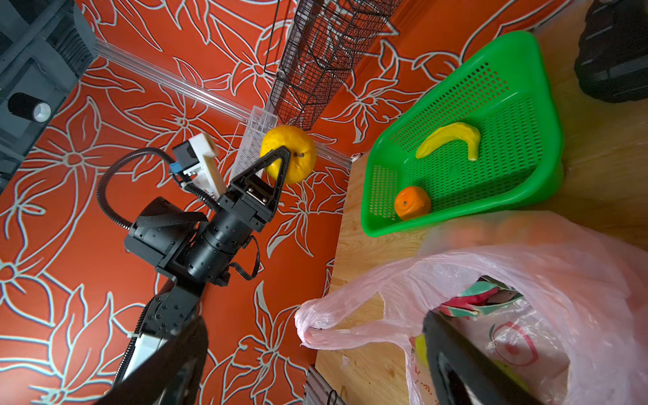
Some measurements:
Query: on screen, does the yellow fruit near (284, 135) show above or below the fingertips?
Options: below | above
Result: above
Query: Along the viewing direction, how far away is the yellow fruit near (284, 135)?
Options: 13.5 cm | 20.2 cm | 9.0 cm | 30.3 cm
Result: 30.3 cm
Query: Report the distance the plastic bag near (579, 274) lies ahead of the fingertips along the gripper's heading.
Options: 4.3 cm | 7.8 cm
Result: 7.8 cm
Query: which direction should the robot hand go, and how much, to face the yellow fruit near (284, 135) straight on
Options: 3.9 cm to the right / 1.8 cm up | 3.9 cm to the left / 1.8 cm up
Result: 3.9 cm to the left / 1.8 cm up
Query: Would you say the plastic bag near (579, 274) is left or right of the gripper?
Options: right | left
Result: right
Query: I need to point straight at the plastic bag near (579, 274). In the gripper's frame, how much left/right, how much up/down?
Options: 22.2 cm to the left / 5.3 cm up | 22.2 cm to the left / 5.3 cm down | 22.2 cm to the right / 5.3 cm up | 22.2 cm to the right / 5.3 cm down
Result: 22.2 cm to the right / 5.3 cm down
